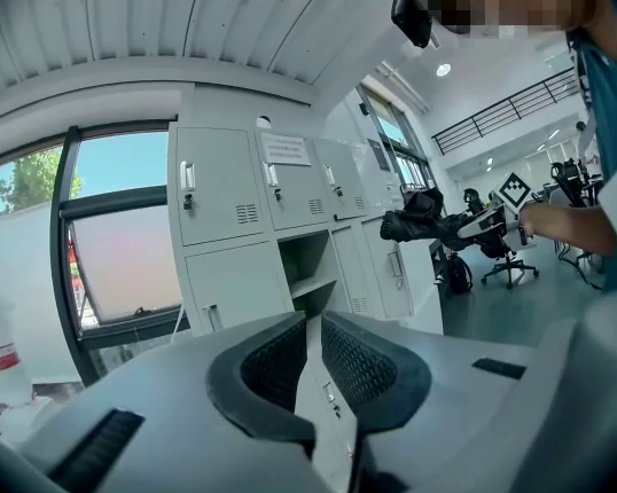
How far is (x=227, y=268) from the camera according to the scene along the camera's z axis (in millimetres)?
510

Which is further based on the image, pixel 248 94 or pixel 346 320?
pixel 248 94

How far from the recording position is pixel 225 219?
524 millimetres

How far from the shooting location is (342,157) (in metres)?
0.877

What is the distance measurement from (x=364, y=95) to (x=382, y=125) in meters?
0.786

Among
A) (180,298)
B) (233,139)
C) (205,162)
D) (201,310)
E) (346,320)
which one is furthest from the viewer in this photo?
(180,298)

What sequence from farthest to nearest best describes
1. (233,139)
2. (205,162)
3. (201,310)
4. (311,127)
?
(311,127), (233,139), (205,162), (201,310)

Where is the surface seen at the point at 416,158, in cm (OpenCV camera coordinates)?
(288.1, -228.0, 376.6)

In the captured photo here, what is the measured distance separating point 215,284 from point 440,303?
2.268 meters

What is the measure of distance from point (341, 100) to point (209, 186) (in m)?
1.857

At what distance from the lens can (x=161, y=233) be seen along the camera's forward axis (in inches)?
41.52

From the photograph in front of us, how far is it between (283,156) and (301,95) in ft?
4.511

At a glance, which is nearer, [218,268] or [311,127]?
[218,268]

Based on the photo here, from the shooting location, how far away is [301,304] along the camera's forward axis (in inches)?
39.69

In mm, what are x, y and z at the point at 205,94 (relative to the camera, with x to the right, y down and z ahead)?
(-834, -1185, 958)

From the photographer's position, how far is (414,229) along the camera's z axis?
395mm

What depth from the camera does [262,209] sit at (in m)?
0.598

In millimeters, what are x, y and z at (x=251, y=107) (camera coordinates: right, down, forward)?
(-501, -1187, 1179)

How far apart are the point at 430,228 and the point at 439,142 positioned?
6338 mm

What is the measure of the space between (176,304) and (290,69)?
7.615 feet

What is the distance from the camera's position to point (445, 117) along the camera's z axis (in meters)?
3.620

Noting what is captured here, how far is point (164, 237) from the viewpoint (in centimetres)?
106.8

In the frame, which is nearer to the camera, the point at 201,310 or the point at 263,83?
the point at 201,310
